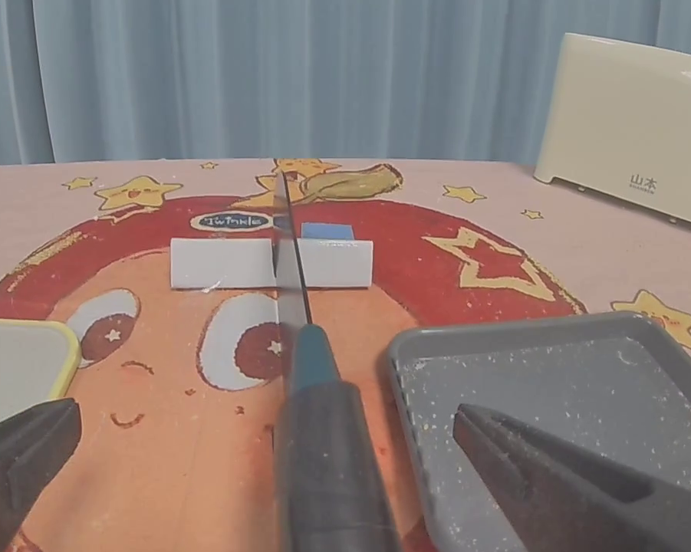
Camera-to-grey tray seen at x=578, y=422 range? Roughly 156 millimetres
Depth of point x=525, y=523 from the viewer? Roughly 80 millimetres
camera to point x=412, y=77 distance pls Roughly 858 millimetres
Camera-to-point x=248, y=512 range? Roughly 123 millimetres
How far apart, point to point, are point x=136, y=210 and the grey tray seen at x=578, y=422? Roughly 329 millimetres
What's the distance from my viewpoint to point x=136, y=210? Roughly 301 millimetres
which one closer to camera, point x=584, y=254 or point x=445, y=443? Point x=445, y=443
